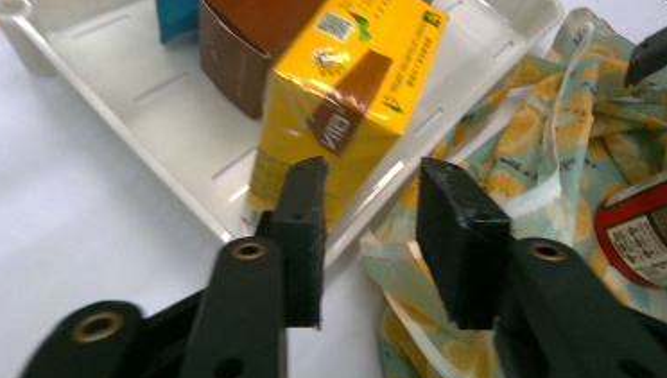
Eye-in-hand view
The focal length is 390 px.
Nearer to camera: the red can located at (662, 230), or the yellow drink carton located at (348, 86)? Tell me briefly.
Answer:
the yellow drink carton
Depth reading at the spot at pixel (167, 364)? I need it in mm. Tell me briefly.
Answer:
It's about 64 mm away.
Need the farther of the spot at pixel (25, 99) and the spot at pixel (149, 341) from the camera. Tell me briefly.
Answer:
The spot at pixel (25, 99) is the farther one.
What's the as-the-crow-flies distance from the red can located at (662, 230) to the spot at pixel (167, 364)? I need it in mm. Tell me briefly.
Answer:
That's roughly 260 mm.
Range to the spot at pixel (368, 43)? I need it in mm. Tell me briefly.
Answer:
Maybe 122 mm.
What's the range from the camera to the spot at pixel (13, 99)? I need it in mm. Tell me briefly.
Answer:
Estimated at 198 mm.
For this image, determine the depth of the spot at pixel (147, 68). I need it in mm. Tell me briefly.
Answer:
223 mm.
